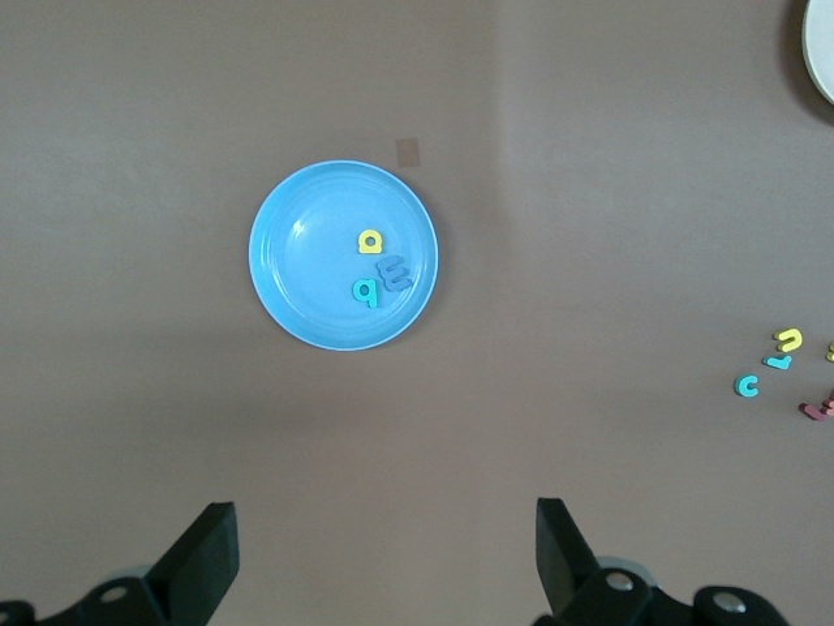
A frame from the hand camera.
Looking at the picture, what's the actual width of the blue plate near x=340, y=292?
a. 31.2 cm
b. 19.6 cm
b
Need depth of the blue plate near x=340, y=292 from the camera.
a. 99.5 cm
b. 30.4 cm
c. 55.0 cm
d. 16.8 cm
c
